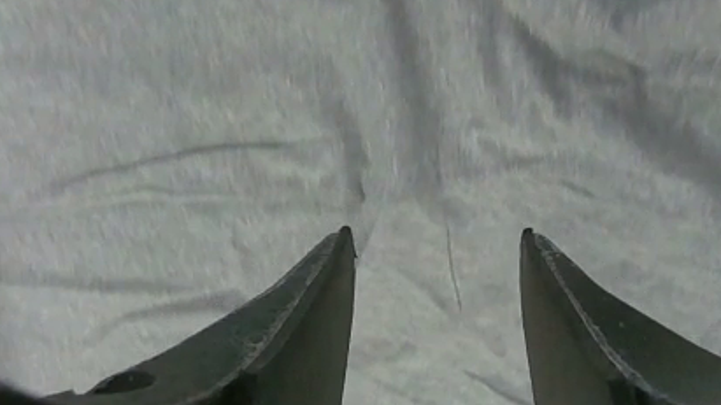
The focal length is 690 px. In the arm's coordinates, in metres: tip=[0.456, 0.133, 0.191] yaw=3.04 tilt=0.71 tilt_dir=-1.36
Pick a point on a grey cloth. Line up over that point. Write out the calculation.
Grey cloth: at (141, 109)
Spot straight below the gripper: (531, 128)
Gap right in the image ~ -0.202 m
Gap up in the image ~ 0.003 m
Image right, in the arm's axes = (cos(yaw), sin(yaw)) = (cos(3.04), sin(3.04)) = (-0.995, 0.101)
Image up, in the arm's axes = (-sin(yaw), cos(yaw)) = (-0.101, -0.995)
Move = gap right * image right + gap up * image up = -0.202 * (-0.995, 0.101) + 0.003 * (-0.101, -0.995) = (0.201, -0.023) m
New position = tip + move = (0.456, 0.133) + (0.201, -0.023) = (0.657, 0.110) m
Length of the move = sqrt(0.201**2 + (-0.023)**2) = 0.202 m
Already lined up (within 0.02 m)? 0.202 >= 0.02, so no
